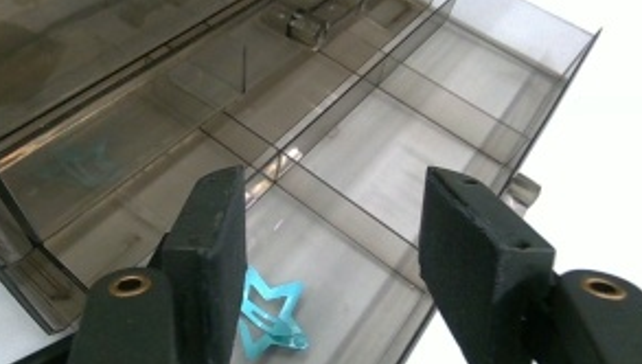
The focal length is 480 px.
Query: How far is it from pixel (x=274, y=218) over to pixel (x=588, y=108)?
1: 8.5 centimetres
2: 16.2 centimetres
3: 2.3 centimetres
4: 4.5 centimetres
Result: 2
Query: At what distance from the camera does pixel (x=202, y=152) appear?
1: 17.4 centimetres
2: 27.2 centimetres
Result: 1
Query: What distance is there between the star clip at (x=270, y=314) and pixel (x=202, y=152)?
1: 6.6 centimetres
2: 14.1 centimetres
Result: 1
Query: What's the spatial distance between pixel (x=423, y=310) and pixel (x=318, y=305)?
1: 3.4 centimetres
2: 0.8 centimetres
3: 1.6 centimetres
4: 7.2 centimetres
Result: 1
